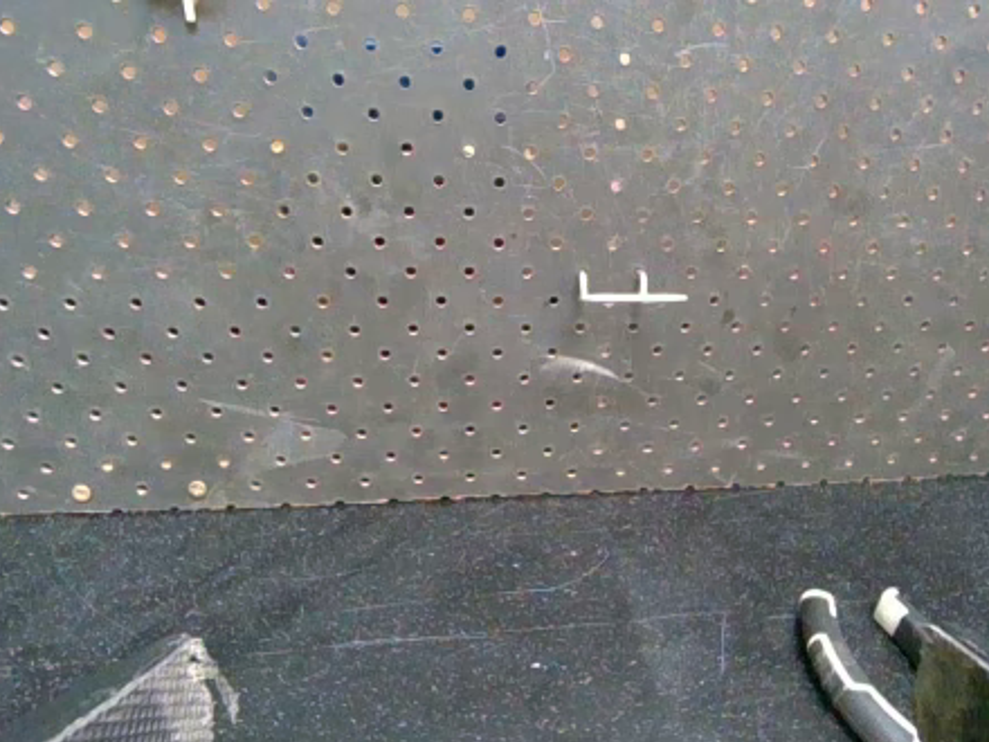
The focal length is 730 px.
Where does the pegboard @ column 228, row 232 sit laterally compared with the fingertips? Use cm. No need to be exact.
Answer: left: 15 cm
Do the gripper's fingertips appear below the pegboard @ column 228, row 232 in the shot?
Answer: yes
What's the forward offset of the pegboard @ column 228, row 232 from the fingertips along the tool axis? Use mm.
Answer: roughly 228 mm
